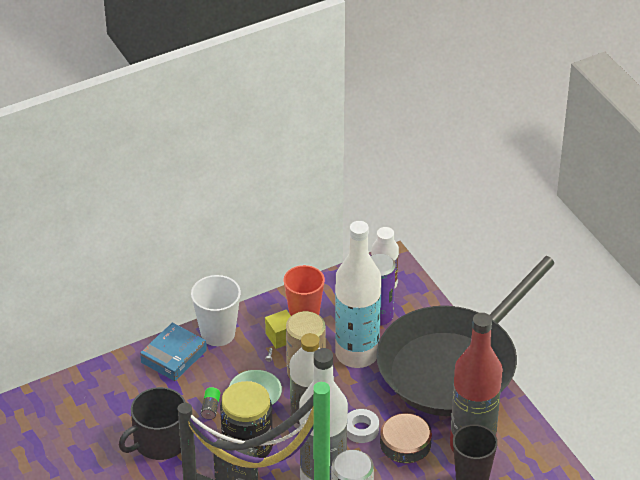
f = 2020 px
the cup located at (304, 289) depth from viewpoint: 356 centimeters.
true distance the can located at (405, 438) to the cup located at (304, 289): 37 centimeters.
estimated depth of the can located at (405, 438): 333 centimeters.
